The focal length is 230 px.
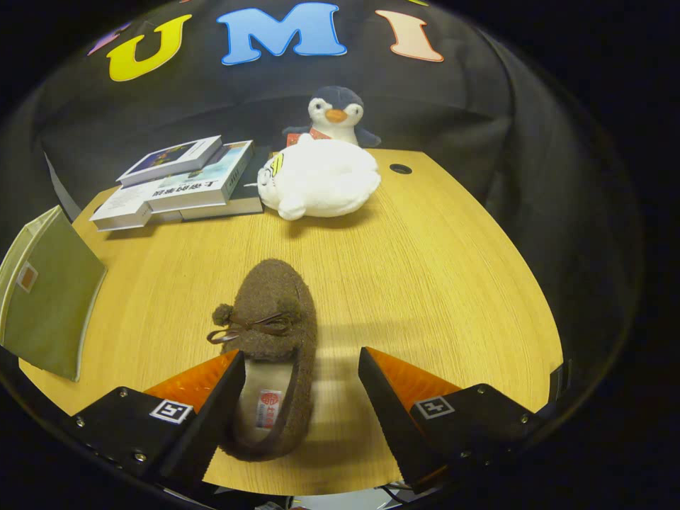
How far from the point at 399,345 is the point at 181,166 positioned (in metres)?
0.51

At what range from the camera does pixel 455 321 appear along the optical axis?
0.26 meters

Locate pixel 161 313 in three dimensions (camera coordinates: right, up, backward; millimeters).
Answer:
(-240, -91, -238)

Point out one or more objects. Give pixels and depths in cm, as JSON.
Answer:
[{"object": "wood-grain tabletop", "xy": [423, 269], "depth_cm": 30.7}]

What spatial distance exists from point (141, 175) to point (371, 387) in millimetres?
573

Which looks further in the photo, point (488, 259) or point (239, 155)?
point (239, 155)

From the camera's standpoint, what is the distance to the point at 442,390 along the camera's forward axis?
0.09 meters

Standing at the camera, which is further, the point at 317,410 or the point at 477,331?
the point at 477,331

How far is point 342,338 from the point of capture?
24.0 cm

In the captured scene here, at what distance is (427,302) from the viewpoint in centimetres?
27.5

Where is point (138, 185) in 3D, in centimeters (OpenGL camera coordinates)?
(-42.4, 18.3, -34.1)

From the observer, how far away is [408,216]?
0.38m

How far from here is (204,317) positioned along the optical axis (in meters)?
0.24

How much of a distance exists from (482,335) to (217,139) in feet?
2.19

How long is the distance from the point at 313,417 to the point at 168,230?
413 millimetres

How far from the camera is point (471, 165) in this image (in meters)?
0.62

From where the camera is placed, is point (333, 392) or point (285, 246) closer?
point (333, 392)

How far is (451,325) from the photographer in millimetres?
254
